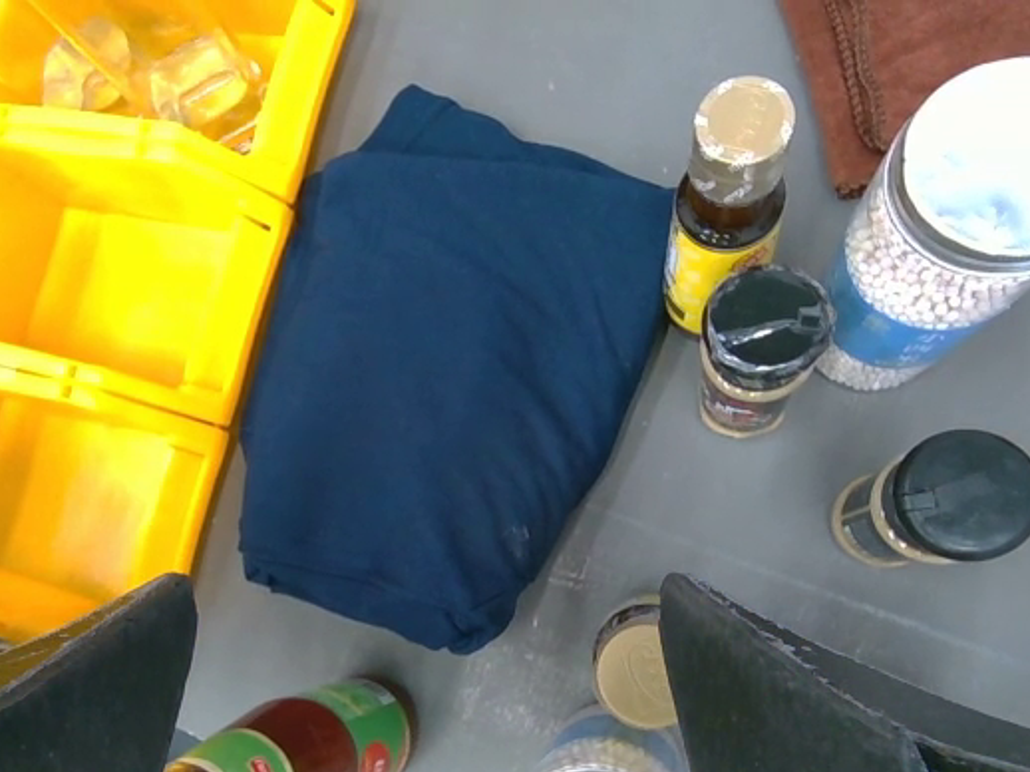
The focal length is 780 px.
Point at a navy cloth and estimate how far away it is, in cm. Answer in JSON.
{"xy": [466, 323], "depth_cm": 35.9}
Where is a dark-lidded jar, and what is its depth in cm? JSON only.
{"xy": [965, 498], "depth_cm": 23.7}
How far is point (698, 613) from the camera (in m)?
0.13
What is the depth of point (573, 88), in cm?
40.0
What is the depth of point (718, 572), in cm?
35.2
